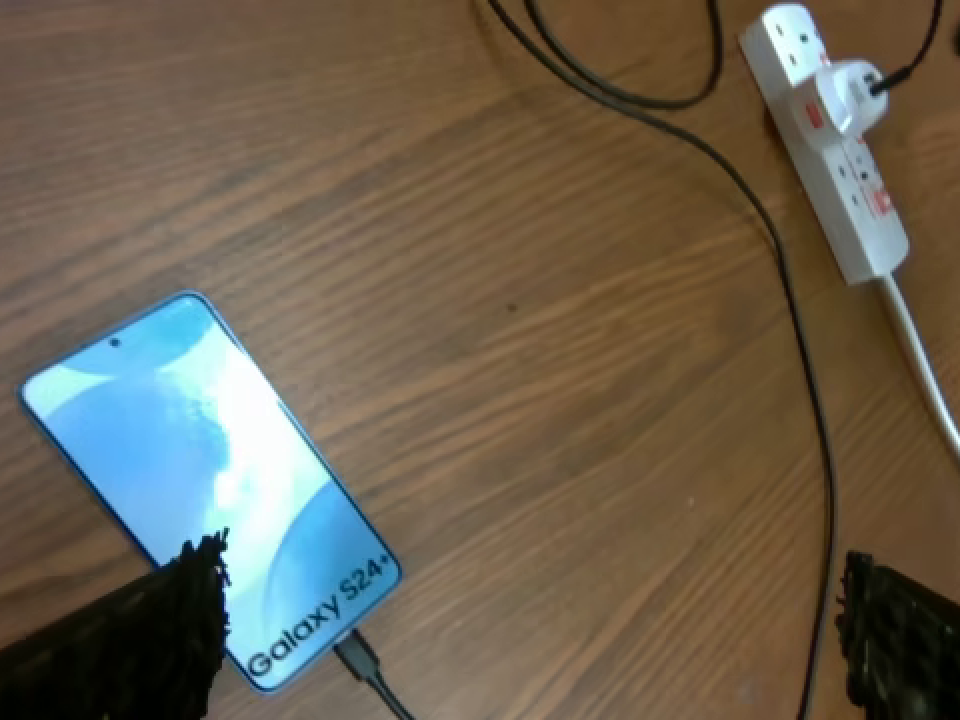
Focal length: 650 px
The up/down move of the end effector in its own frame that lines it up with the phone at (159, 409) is 5.8 cm down.
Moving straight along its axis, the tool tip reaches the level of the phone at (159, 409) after 15.2 cm.
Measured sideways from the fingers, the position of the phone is 15.1 cm to the left.
